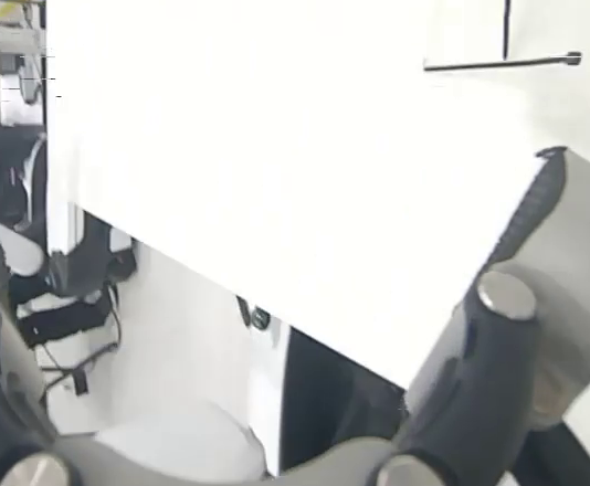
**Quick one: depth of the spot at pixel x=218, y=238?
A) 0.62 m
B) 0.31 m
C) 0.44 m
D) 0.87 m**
C

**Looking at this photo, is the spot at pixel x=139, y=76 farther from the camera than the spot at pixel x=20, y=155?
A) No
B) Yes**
A

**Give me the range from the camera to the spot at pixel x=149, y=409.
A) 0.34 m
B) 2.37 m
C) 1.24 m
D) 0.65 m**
B

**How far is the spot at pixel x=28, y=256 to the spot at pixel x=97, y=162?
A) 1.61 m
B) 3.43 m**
A

